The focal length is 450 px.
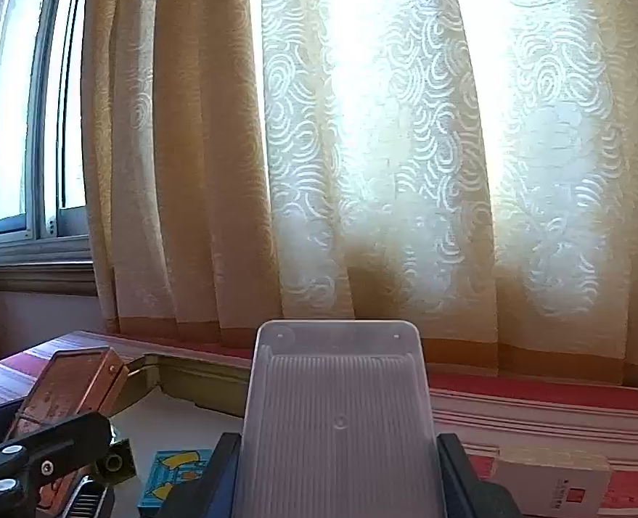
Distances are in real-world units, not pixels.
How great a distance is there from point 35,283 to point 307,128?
0.68m

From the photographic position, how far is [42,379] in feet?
0.56

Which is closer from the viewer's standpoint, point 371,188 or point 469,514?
point 469,514

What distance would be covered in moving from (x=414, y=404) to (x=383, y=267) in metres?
0.40

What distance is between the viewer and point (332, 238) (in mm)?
496

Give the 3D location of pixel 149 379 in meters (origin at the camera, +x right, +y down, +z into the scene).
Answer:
(-0.165, 0.111, 0.396)

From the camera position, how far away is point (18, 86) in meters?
0.87

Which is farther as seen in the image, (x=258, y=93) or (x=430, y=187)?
(x=258, y=93)

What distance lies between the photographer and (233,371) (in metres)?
0.37

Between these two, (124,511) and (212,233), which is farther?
(212,233)

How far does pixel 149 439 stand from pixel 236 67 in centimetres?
41.3

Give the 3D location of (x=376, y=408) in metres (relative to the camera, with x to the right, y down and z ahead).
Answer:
(0.015, 0.039, 0.113)

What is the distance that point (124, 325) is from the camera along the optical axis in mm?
649

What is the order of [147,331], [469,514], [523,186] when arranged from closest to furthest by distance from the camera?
[469,514], [523,186], [147,331]

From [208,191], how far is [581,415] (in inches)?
19.13

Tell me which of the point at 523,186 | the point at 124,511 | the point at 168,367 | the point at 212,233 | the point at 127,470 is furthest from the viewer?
the point at 212,233

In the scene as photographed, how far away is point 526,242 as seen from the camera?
0.44 metres

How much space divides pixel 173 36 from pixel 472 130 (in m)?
0.40

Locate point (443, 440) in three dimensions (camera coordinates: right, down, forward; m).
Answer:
(0.031, 0.045, 0.102)

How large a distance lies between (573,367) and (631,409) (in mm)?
89

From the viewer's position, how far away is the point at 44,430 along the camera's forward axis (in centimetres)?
12.3

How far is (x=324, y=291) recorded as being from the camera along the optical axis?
0.51 metres

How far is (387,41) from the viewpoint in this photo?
17.99 inches
